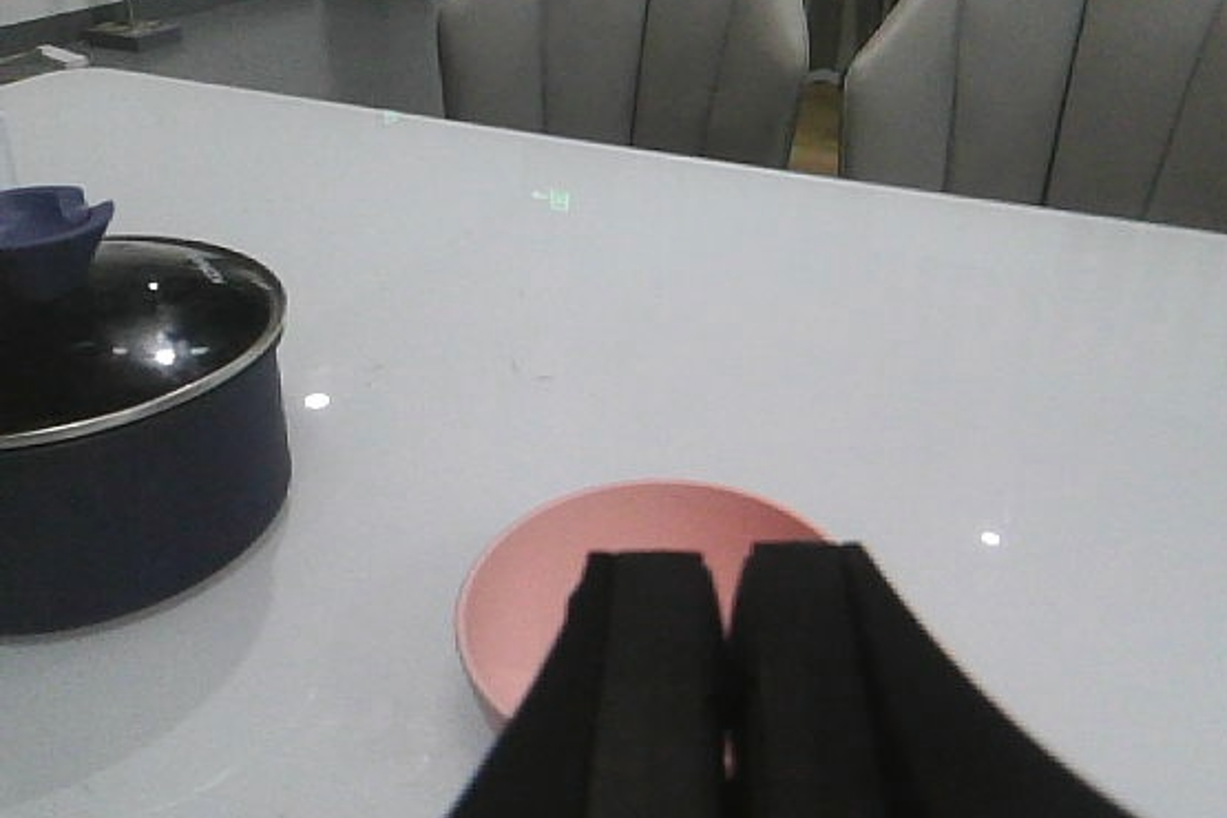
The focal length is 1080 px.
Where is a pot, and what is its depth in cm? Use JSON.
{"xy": [144, 456], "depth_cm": 39.0}
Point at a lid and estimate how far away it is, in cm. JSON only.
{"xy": [164, 319], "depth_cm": 42.7}
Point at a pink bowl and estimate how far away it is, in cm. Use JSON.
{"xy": [522, 580], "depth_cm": 39.3}
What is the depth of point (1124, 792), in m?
0.372
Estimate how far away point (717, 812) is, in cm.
7.8
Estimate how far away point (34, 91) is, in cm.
103.7
